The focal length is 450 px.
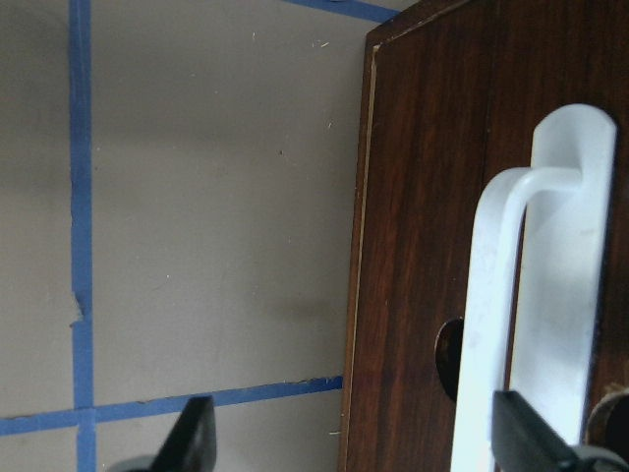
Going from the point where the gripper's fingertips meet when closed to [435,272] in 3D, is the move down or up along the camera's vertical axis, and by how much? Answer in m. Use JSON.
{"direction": "up", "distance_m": 0.040}

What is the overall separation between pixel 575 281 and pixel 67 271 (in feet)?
0.770

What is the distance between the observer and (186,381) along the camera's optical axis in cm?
27.1

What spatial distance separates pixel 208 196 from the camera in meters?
0.263

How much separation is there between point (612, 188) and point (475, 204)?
0.207 ft

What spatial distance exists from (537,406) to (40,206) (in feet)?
0.790

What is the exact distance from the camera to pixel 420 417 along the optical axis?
0.770 ft

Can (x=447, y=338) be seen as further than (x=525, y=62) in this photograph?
Yes

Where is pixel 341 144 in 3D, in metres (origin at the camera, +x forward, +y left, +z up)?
(0.292, -0.014, 0.057)

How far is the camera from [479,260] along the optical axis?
0.148 meters

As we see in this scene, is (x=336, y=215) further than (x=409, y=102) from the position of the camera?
Yes

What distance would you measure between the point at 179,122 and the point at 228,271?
0.090m

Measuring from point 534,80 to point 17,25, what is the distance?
235mm

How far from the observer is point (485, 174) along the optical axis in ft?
0.637

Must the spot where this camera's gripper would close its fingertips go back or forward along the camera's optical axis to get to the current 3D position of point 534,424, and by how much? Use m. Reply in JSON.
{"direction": "back", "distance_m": 0.037}

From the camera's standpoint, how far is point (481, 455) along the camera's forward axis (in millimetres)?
147

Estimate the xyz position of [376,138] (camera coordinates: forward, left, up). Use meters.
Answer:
(0.277, -0.035, 0.058)

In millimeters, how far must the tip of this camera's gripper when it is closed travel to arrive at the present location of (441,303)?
82

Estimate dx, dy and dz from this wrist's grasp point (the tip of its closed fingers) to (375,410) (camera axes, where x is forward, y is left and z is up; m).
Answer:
(0.115, -0.023, -0.047)

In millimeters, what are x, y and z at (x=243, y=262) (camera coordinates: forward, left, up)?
(276, 47, -18)

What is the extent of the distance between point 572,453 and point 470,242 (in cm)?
10.4

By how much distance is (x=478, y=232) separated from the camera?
0.150 meters

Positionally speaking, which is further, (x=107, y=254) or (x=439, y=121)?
(x=107, y=254)

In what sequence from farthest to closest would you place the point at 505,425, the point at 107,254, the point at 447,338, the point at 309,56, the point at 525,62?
1. the point at 309,56
2. the point at 107,254
3. the point at 447,338
4. the point at 525,62
5. the point at 505,425

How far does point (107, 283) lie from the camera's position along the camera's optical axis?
0.248m

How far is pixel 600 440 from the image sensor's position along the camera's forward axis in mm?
145

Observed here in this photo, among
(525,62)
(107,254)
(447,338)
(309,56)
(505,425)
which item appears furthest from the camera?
(309,56)
